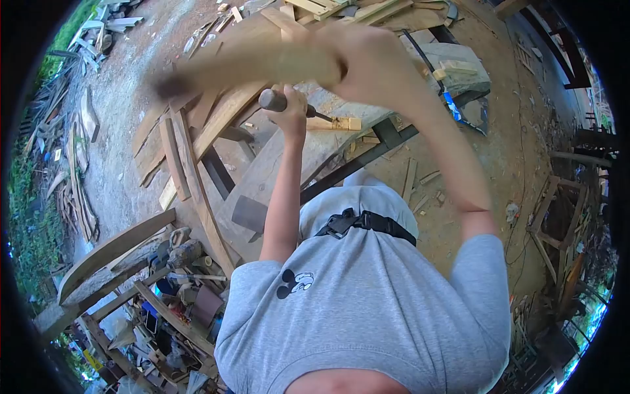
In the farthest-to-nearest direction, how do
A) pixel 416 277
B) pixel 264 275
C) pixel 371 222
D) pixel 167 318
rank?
pixel 167 318, pixel 371 222, pixel 264 275, pixel 416 277

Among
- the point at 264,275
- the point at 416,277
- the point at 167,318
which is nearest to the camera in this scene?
the point at 416,277

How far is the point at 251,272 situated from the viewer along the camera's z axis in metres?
0.29

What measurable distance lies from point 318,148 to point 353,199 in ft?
0.63

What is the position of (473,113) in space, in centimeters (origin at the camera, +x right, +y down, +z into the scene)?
(123.5, -70.6, 109.5)

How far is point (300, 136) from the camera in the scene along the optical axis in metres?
0.33

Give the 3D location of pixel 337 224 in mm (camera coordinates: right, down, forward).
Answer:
(37, 36, 347)

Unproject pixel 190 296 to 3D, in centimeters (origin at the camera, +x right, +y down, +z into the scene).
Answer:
(-96.6, 71.8, 121.9)

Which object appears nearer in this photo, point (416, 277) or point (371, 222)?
point (416, 277)

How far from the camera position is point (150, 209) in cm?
136.5

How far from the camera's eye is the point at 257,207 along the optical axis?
0.54 metres

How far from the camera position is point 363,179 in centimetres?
68.1

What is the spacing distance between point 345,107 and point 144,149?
0.82m

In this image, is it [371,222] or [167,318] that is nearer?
[371,222]

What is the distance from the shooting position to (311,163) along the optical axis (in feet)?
1.69

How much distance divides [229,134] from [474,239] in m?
1.18

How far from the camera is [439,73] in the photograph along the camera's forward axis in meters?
0.41

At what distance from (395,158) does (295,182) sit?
1.04 metres

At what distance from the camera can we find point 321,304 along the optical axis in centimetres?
20.0

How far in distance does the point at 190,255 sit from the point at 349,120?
4.098 ft

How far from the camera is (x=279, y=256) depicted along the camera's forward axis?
0.33 meters

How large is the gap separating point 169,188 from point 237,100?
1.345ft
